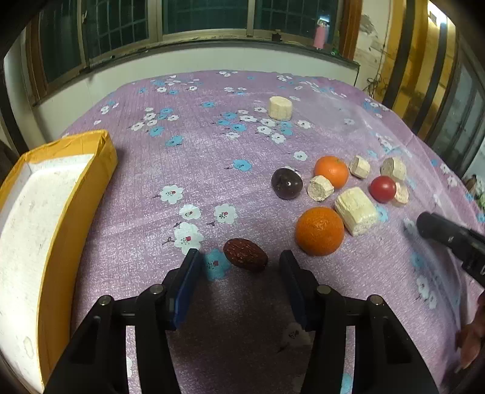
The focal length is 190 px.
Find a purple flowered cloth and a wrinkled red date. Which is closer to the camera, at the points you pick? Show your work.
Purple flowered cloth: pixel (212, 151), depth ≈ 19.4 cm
Wrinkled red date: pixel (245, 254), depth ≈ 11.3 cm
Compare the depths: 11.3 < 19.4
Answer: wrinkled red date
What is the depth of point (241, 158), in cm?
18.7
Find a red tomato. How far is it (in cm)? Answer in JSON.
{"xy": [382, 188], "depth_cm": 14.9}
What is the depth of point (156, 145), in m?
0.203
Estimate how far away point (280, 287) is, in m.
0.111
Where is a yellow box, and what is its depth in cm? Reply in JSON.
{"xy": [82, 194], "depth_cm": 11.3}
